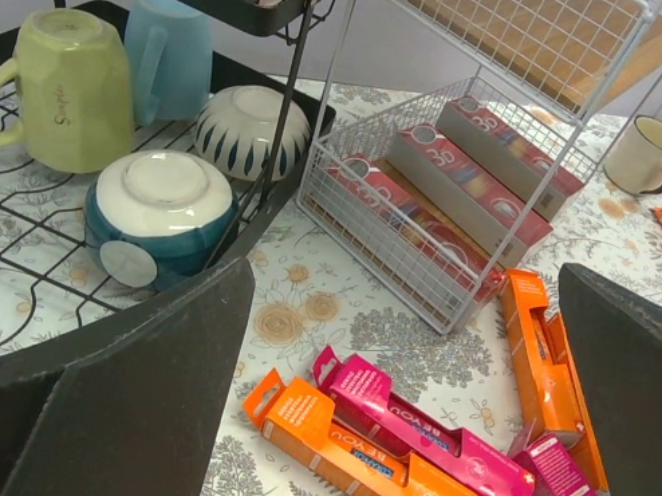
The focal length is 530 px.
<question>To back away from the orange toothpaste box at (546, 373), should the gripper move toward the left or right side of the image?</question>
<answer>left</answer>
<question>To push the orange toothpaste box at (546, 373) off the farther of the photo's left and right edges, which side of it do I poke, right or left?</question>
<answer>right</answer>
